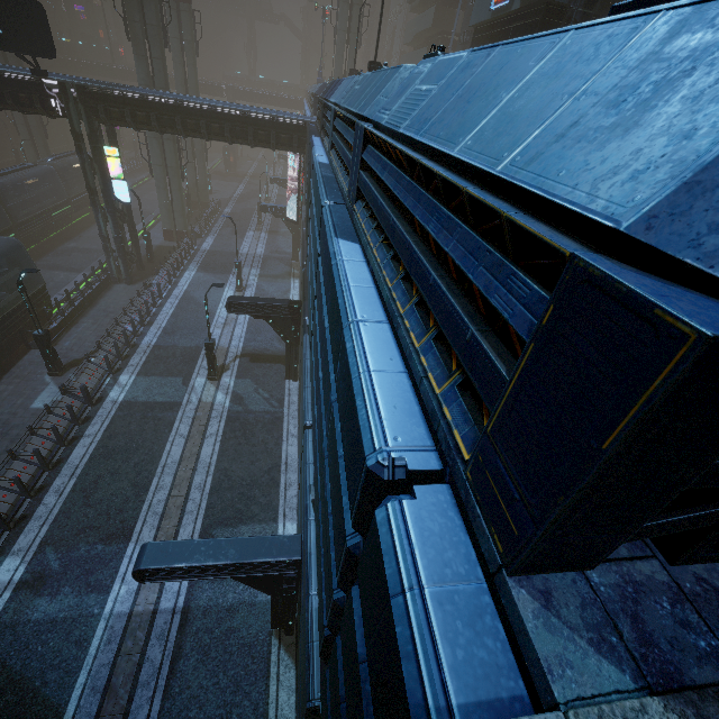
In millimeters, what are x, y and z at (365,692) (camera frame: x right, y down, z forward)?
(35, 1866, 2014)

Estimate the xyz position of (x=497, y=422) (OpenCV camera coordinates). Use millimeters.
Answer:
(606, 280, 1584)

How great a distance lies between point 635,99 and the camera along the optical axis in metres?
1.39

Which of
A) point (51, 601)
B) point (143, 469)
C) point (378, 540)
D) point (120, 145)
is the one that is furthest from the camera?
point (120, 145)

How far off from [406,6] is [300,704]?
76.1 meters

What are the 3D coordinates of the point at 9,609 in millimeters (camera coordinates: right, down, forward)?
(-10335, 7382, 10617)

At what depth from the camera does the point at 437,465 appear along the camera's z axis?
2.09m

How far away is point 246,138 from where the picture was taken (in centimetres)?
2202

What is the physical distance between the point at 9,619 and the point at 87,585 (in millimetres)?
1845

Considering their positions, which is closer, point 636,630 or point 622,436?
point 622,436

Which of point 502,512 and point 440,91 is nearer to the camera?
point 502,512

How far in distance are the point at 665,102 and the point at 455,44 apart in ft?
155

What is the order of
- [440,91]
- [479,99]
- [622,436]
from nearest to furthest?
[622,436] < [479,99] < [440,91]

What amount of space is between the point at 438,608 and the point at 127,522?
15328mm

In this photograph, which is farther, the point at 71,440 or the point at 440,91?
the point at 71,440

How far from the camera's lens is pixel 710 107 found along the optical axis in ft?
3.69

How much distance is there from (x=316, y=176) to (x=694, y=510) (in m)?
9.82

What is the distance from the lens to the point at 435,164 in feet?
8.57

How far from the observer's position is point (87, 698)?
30.8 feet

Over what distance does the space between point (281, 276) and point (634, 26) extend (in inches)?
1243

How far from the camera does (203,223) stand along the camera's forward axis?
3847 cm

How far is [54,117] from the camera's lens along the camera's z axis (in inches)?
821

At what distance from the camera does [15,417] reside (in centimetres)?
1598
